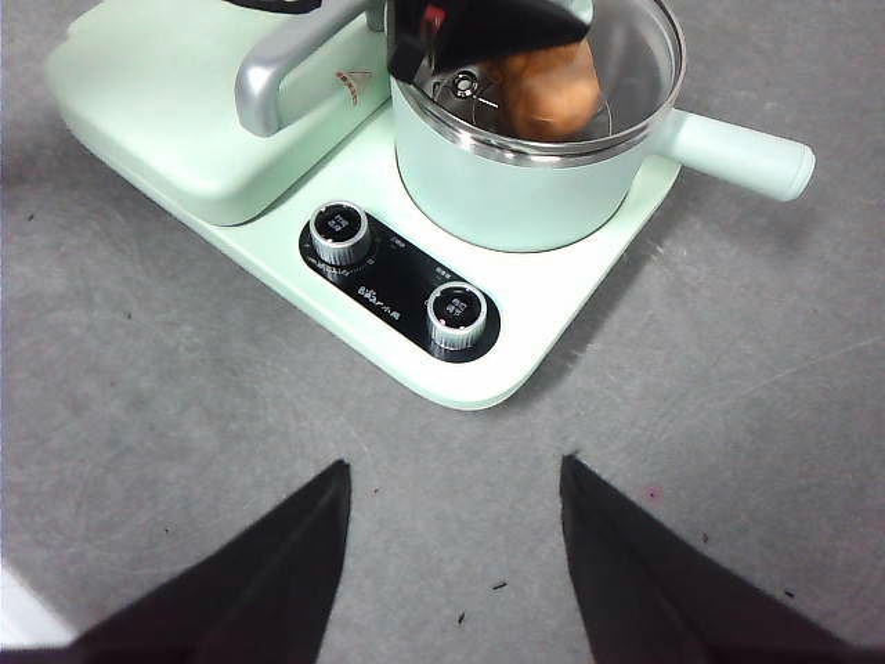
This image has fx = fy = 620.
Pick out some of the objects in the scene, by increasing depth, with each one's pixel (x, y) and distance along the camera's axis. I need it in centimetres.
1. mint green pot: [490, 190]; 32.4 cm
2. brown potato: [551, 94]; 33.1 cm
3. mint green electric cooker: [451, 251]; 37.6 cm

